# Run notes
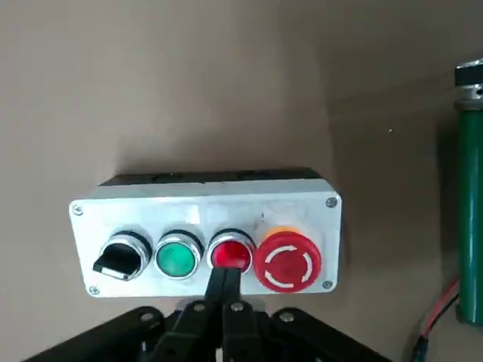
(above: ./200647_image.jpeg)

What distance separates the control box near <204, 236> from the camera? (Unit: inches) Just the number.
7.4
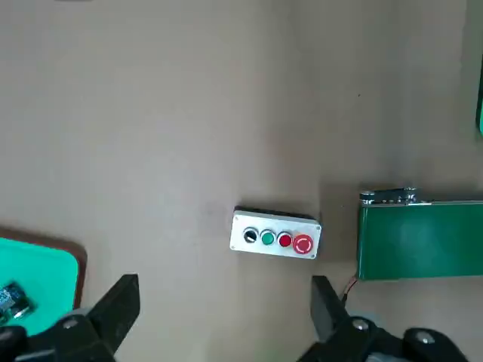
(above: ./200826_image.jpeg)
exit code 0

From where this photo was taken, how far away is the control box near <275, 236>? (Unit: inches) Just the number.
21.9
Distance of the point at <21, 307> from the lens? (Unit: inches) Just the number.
24.4
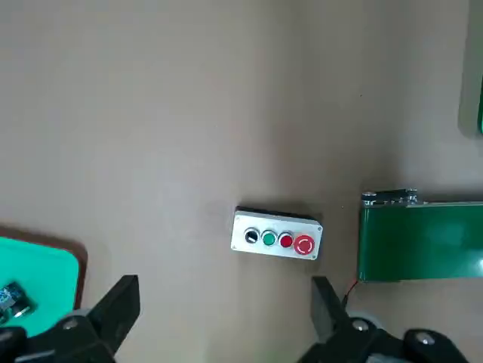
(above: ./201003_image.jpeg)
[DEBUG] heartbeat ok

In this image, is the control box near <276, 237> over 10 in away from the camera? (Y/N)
Y.
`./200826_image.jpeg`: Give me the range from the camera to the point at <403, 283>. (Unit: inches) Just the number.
26.0
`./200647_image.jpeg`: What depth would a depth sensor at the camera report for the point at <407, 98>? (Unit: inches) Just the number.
9.0
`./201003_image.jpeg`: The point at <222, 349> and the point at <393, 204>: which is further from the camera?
point at <222, 349>
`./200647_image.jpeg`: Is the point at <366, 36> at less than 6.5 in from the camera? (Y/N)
N.
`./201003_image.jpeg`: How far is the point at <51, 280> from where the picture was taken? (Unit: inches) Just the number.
24.7
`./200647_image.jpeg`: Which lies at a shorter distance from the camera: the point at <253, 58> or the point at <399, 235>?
point at <253, 58>
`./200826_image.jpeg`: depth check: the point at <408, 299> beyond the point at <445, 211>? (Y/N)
Y.
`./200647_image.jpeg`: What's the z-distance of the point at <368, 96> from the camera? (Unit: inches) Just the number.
9.0
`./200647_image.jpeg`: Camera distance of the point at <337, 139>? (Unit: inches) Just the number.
9.3
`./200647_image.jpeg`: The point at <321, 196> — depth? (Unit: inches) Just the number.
7.1
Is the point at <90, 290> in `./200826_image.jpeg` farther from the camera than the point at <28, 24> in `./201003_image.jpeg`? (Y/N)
Y.
